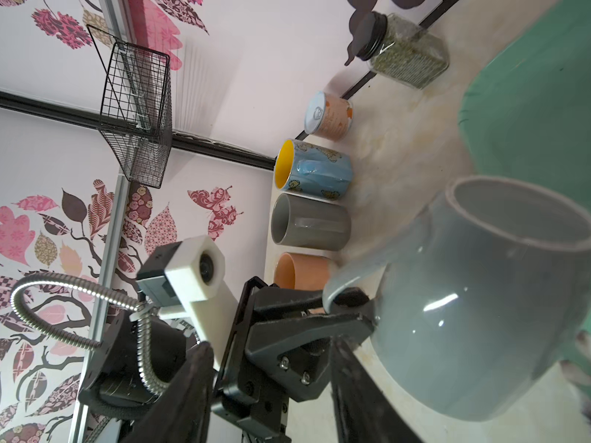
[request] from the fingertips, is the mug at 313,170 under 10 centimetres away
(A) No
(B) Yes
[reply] (A)
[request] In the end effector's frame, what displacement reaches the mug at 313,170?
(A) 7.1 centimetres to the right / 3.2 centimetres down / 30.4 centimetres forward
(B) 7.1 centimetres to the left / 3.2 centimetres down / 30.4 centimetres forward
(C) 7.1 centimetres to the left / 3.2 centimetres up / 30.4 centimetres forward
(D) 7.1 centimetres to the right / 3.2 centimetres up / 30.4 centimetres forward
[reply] (A)
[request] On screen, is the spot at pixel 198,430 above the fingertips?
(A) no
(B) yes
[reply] (A)
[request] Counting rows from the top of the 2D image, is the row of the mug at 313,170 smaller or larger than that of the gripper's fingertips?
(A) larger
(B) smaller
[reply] (B)
